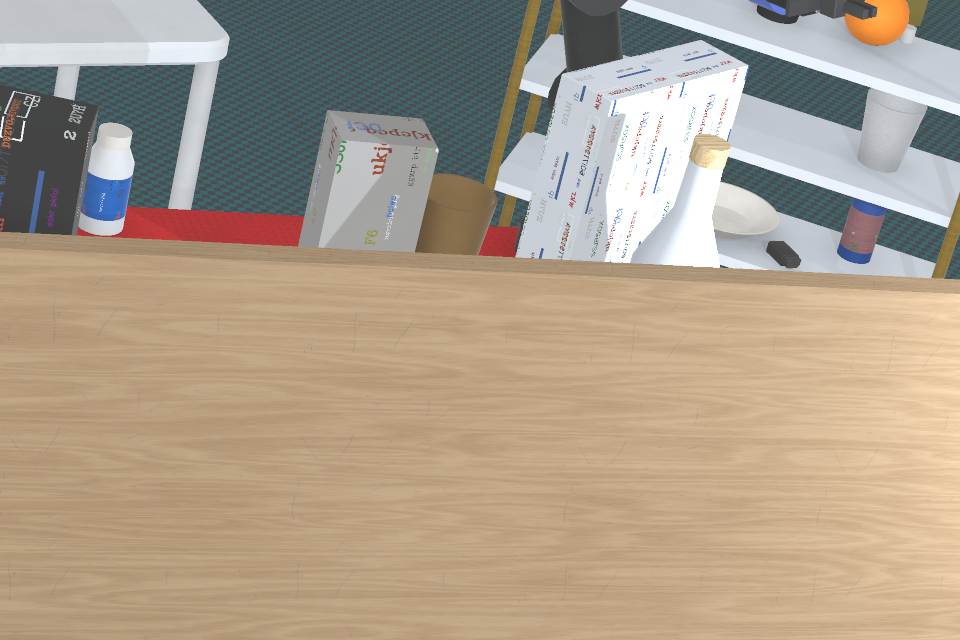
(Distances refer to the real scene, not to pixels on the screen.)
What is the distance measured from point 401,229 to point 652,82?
279 mm

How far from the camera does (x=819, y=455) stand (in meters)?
1.93

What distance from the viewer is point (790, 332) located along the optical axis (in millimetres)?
1864

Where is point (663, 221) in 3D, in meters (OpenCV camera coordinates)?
(0.149, -0.080, 2.334)

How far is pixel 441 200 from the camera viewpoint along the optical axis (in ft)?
8.55

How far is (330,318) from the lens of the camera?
68.94 inches

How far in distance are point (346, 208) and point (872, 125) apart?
1.21 meters

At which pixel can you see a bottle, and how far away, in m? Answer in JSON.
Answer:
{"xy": [108, 181], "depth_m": 2.559}

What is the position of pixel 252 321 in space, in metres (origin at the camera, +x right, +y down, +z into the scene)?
(-0.137, 0.001, 1.735)

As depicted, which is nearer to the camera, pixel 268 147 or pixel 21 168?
pixel 21 168

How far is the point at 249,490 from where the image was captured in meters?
1.80

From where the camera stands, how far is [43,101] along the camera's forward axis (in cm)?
245.1

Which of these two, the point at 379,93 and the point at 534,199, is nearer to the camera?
the point at 534,199

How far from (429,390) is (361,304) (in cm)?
8.3

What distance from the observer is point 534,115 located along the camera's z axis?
149.23 inches

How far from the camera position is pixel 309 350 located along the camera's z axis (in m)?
1.76

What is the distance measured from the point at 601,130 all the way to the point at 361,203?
0.26 meters

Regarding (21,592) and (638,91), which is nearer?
(21,592)
